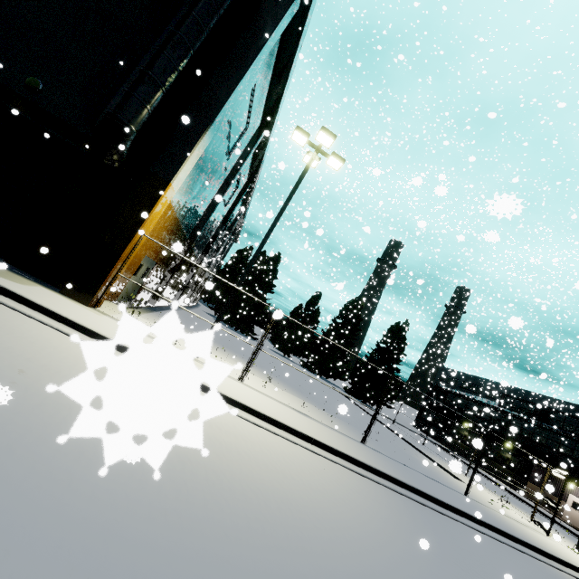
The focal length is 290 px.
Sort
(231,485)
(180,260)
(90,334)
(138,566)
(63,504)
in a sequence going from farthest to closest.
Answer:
(180,260) → (90,334) → (231,485) → (63,504) → (138,566)

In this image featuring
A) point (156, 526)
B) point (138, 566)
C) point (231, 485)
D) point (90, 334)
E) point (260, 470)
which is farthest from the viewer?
point (90, 334)

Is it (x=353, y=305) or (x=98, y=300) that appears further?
(x=353, y=305)

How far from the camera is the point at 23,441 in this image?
10.6 feet

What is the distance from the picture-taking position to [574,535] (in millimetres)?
21609

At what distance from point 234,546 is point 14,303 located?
7.33 m

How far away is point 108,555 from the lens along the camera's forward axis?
2539 millimetres

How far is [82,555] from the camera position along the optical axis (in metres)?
2.43

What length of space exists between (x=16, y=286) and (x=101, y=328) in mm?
2325

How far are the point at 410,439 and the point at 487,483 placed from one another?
863cm

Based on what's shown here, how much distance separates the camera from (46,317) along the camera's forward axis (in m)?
7.06

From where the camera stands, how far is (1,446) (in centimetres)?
302

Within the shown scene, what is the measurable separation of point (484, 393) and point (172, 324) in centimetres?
9056

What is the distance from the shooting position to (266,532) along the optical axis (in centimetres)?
394

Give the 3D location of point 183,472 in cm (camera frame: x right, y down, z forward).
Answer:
(-154, 266, 421)

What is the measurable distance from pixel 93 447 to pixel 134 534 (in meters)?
1.37

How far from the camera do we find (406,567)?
4973 mm

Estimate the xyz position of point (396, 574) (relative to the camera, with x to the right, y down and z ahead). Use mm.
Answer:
(1707, 4545, 4609)

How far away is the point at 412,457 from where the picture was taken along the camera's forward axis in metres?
15.1

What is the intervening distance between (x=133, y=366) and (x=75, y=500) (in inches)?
149

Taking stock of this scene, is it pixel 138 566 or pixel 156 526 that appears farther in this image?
pixel 156 526

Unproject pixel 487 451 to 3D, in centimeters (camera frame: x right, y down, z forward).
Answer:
(2452, 2014, 3591)

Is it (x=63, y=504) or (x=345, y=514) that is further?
(x=345, y=514)
